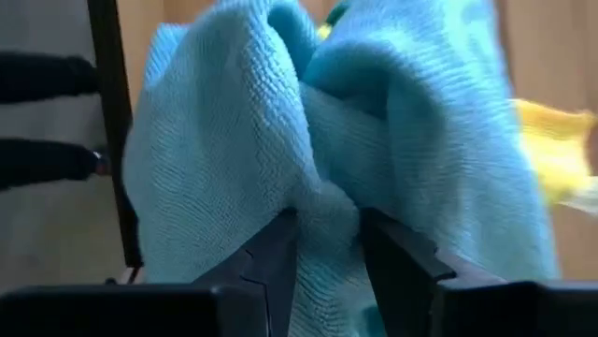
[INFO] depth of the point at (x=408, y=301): 0.069 m
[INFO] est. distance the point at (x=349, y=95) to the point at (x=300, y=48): 0.025 m
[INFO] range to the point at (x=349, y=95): 0.097 m
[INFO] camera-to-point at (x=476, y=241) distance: 0.090 m
